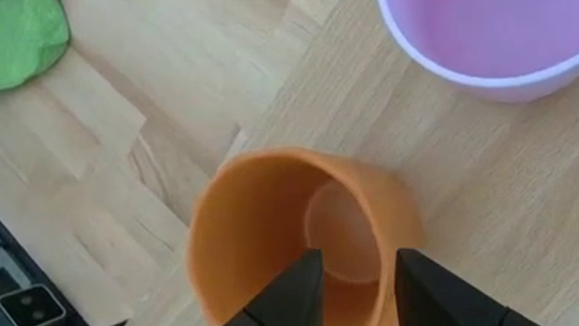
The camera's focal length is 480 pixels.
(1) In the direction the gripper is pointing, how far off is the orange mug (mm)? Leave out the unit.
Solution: 141
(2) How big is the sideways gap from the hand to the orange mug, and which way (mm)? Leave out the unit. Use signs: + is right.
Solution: -27
